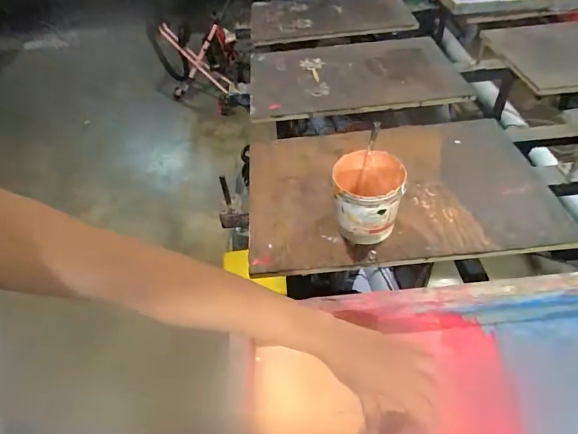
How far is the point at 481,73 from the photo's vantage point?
1210mm

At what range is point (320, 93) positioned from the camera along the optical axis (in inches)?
45.71

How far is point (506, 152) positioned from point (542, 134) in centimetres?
27.4

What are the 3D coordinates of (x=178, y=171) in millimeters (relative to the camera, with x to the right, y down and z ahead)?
(-667, -273, 2393)

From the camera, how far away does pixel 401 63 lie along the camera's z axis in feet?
4.06

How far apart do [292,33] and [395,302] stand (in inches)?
49.94

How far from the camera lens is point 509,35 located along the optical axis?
4.396 ft

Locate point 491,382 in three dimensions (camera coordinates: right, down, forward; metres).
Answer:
(0.280, 0.228, 0.545)

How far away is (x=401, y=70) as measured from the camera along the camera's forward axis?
3.937 ft

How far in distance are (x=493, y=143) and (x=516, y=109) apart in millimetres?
1826

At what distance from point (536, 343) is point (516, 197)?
32.2 centimetres

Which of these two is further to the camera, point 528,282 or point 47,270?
point 528,282

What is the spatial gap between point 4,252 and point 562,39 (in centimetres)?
157.4

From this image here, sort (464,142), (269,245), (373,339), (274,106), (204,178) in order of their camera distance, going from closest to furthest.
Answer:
(373,339), (269,245), (464,142), (274,106), (204,178)

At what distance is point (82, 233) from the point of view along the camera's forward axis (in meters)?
0.35

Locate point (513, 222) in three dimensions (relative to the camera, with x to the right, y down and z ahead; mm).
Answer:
(442, 10, 778)

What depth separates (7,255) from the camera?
315 mm

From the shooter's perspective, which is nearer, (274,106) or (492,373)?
(492,373)

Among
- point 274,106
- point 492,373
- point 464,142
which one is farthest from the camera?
point 274,106

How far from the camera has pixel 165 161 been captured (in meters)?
2.44

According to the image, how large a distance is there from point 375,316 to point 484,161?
0.49 meters

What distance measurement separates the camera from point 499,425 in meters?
0.50
